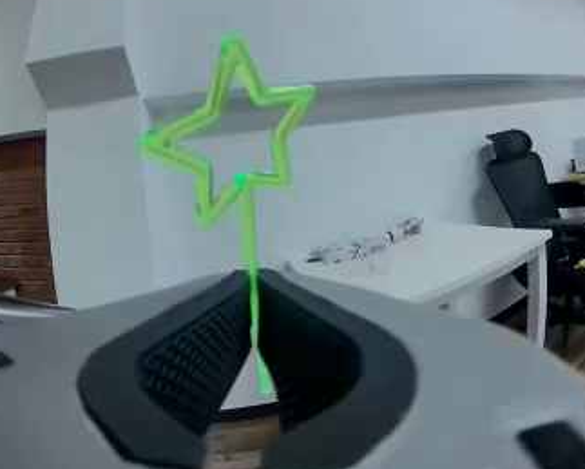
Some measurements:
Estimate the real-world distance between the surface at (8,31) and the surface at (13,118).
49.9 centimeters
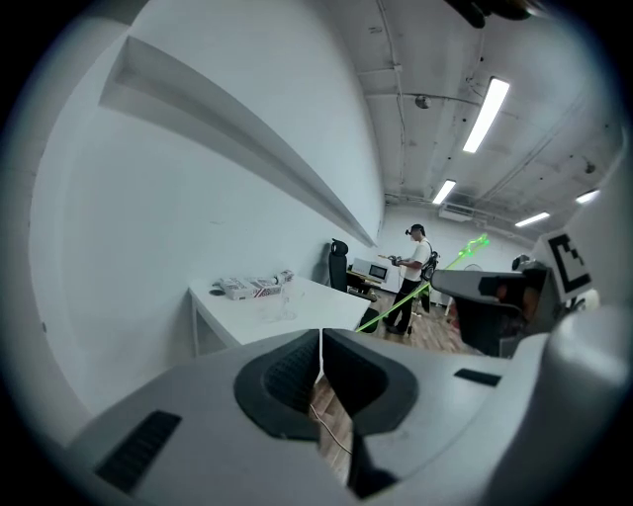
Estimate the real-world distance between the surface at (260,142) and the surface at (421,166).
373.6 centimeters
